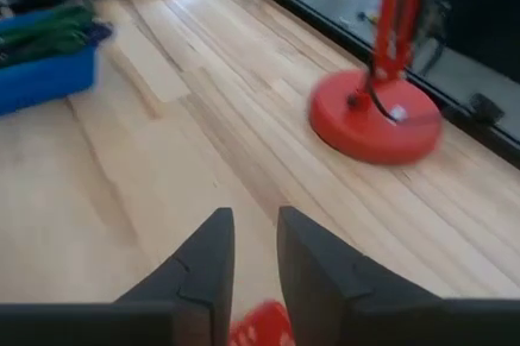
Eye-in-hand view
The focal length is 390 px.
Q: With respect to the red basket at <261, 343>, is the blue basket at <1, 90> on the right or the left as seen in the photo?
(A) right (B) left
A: (B) left
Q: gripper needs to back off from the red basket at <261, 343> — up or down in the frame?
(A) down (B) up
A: (B) up
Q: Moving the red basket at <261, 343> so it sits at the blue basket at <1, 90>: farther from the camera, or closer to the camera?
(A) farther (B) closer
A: (A) farther
